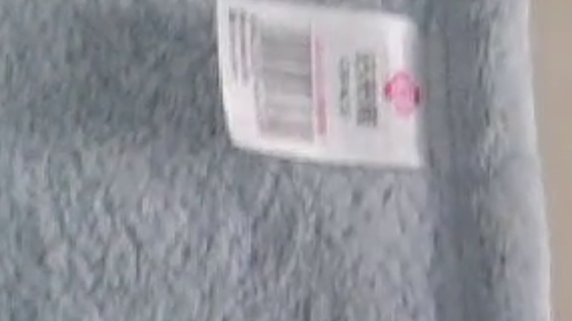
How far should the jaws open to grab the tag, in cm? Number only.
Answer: 4.2
